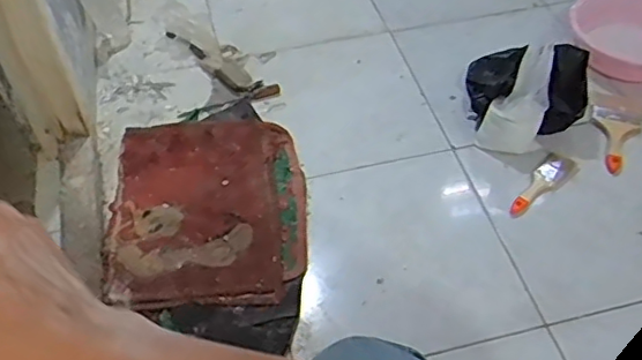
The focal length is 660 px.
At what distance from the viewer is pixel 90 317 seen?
272 mm

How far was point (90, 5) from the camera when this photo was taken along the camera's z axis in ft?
4.822

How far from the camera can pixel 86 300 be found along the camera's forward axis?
0.280 m

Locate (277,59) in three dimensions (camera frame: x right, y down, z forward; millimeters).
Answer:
(-96, -268, 1471)

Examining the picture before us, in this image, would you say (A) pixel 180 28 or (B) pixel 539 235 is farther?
(A) pixel 180 28

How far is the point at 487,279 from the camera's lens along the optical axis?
3.554 feet

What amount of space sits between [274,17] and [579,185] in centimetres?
82.9

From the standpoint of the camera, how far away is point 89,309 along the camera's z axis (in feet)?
0.905

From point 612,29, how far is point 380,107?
49.8 centimetres

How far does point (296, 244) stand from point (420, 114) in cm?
41.5

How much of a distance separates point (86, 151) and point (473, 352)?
0.804 m

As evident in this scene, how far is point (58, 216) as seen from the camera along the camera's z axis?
3.895ft

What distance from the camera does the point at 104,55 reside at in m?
1.546

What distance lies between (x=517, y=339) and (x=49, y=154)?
925 millimetres

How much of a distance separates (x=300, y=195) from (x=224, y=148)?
18.2 centimetres

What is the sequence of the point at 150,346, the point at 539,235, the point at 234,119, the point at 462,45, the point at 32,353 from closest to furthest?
the point at 32,353, the point at 150,346, the point at 539,235, the point at 234,119, the point at 462,45

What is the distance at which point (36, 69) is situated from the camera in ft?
3.808

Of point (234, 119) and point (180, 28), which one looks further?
point (180, 28)

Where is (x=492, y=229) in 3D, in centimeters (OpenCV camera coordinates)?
(29.7, 8.5, 114.7)

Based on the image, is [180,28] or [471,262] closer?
[471,262]

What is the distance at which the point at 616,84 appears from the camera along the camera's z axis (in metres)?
1.369

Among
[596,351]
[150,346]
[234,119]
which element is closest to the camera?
[150,346]

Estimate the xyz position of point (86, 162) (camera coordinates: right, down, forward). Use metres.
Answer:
(-0.449, -0.034, 1.265)
